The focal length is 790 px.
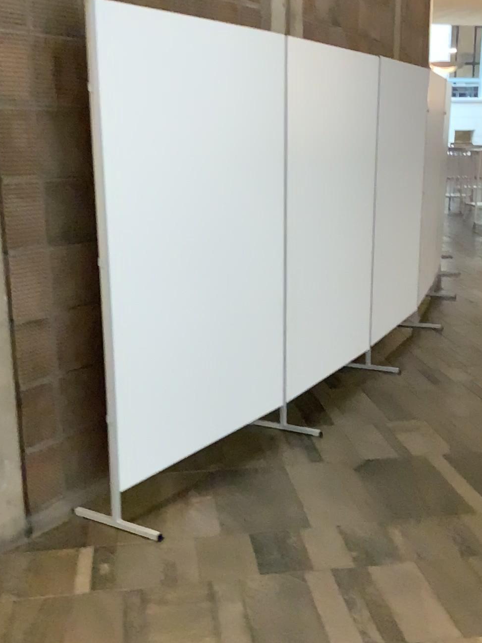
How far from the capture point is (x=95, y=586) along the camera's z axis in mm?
2721

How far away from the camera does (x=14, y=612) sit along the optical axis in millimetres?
2589

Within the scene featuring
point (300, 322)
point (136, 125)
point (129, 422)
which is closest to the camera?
point (136, 125)

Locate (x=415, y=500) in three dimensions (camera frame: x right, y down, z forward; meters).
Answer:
(0.73, 0.75, 3.28)

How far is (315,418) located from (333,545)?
4.28 ft

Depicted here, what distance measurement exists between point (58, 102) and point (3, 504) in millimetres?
1491

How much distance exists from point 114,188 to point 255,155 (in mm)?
934

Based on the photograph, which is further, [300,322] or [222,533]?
[300,322]

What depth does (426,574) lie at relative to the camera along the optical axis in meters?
2.72

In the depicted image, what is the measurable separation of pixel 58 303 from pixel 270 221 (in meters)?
1.16

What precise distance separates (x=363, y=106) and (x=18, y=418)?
2.83m

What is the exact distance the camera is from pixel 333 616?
8.20 feet

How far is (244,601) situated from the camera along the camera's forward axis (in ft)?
8.52

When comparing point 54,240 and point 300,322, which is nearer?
point 54,240

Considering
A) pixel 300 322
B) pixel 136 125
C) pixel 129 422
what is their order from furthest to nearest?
1. pixel 300 322
2. pixel 129 422
3. pixel 136 125

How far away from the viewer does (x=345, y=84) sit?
4.38 m

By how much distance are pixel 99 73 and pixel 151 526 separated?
1.70m

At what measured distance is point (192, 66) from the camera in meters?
3.17

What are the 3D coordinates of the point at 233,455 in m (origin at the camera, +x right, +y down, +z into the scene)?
(-0.04, 0.64, 3.79)

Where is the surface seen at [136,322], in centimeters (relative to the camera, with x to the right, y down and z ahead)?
(-40, 0, 308)

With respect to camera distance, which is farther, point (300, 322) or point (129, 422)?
point (300, 322)

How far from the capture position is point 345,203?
14.9ft

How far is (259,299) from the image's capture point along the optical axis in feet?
12.4
